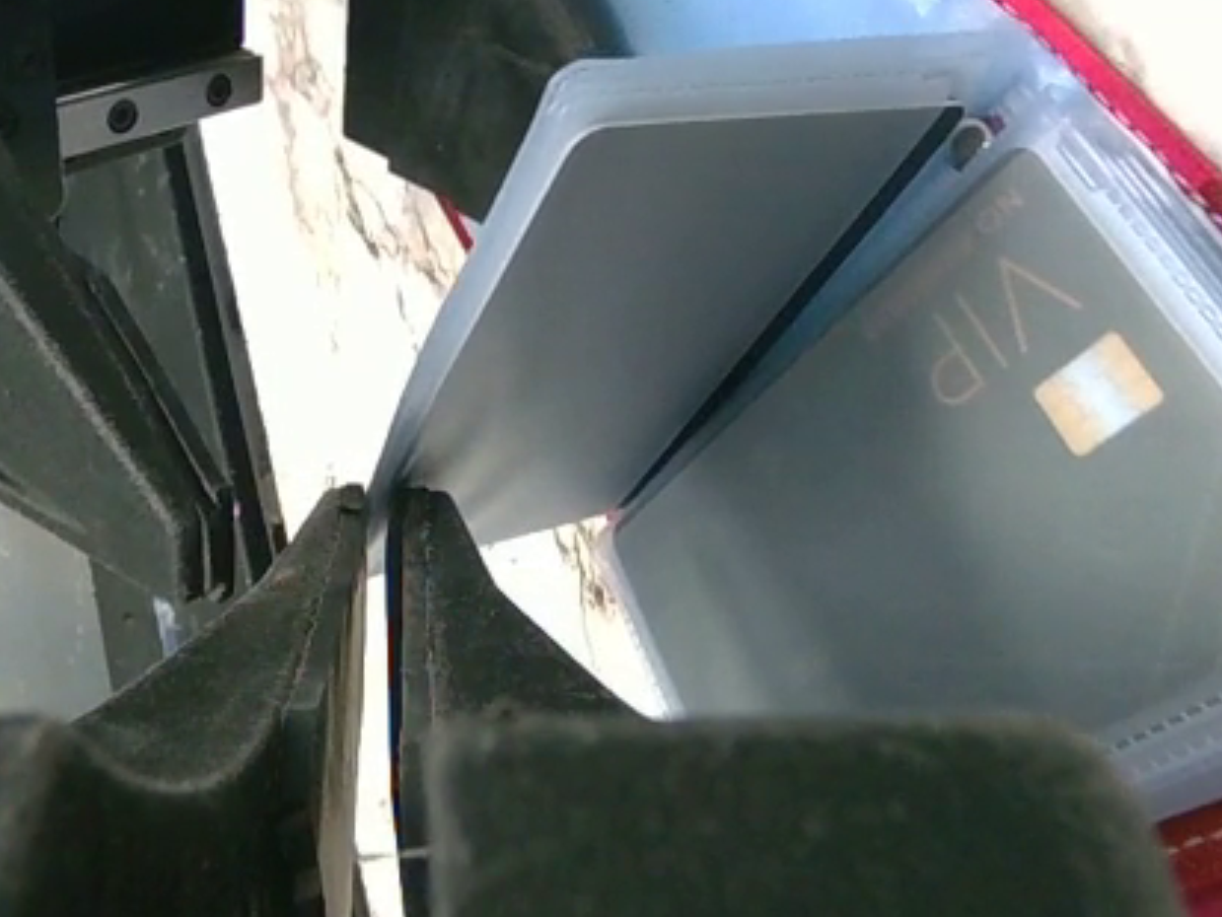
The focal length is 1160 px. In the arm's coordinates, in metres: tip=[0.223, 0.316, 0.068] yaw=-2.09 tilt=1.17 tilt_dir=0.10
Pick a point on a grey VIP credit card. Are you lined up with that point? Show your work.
Grey VIP credit card: pixel (998, 501)
Going straight down, the gripper lands at: (547, 497)
Error right in the picture ~ 0.054 m
Error up in the picture ~ 0.003 m
Picture right, in the arm's axes = (cos(yaw), sin(yaw)) = (cos(-2.09), sin(-2.09)) = (-0.496, -0.868)
Picture up, in the arm's axes = (-sin(yaw), cos(yaw)) = (0.868, -0.496)
Move = error right * picture right + error up * picture up = 0.054 * (-0.496, -0.868) + 0.003 * (0.868, -0.496) = (-0.024, -0.048) m
Target = tip + move = (0.223, 0.316) + (-0.024, -0.048) = (0.199, 0.268) m
Length of the move = sqrt((-0.024)**2 + (-0.048)**2) = 0.054 m
Lined up (within 0.02 m)? 0.054 >= 0.02, so no
